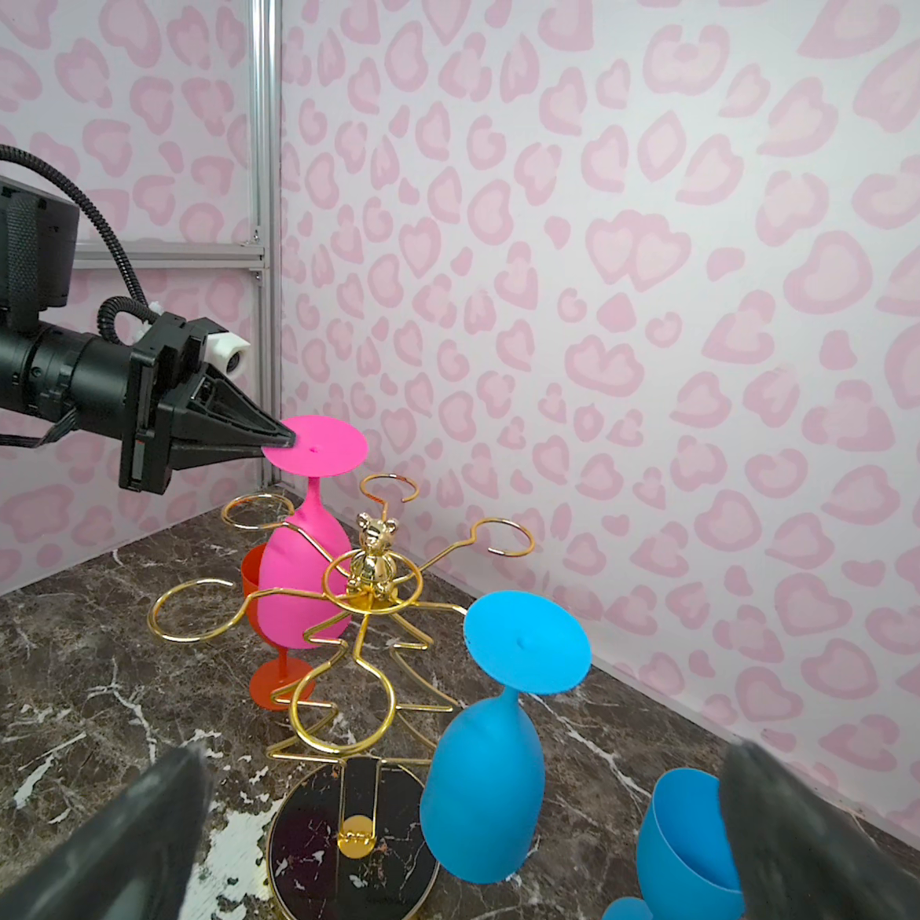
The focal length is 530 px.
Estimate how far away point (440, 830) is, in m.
0.351
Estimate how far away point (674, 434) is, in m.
0.639
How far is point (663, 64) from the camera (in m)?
0.552
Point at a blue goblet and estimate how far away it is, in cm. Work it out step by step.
Location: (529, 646)
Opposite edges: (469, 882), (538, 596)
Span in the image = sqrt((538 - 469)**2 + (882 - 596)**2) = 294 px
True span ~ 18.7 cm
Depth = focal length * true span / span in the image = 530 * 18.7 / 294 = 33.7 cm
